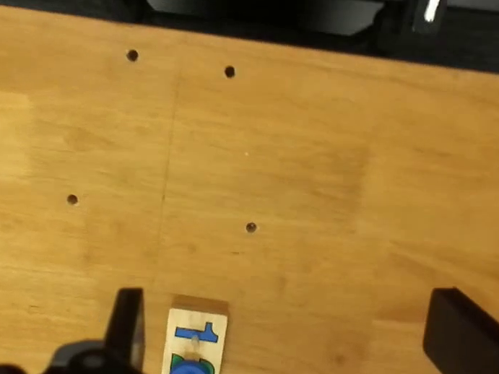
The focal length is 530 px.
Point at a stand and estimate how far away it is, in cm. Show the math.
Position in the image: (172, 333)
Opposite edges: (164, 344), (222, 353)
Apparent span = sqrt((222 - 164)**2 + (353 - 344)**2) = 59 px
Real span ~ 5.2 cm
Depth = focal length * real span / apparent span = 530 * 5.2 / 59 = 46.7 cm
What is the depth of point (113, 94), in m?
0.432
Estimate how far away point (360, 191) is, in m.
0.435
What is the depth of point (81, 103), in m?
0.436
